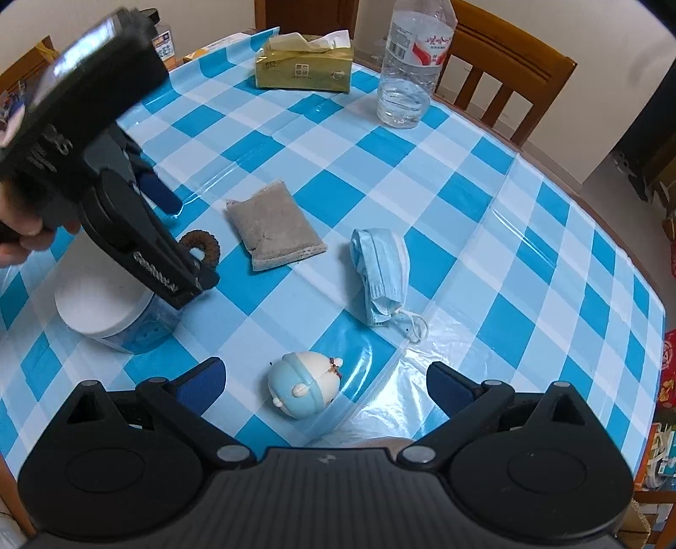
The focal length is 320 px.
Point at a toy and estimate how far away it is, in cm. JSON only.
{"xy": [303, 382], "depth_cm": 19.0}
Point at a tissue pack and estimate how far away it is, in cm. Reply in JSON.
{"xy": [296, 61], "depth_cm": 33.3}
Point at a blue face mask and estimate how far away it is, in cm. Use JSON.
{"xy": [379, 252], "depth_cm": 24.0}
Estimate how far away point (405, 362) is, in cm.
24.4
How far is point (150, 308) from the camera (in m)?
0.19
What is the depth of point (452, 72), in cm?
145.5
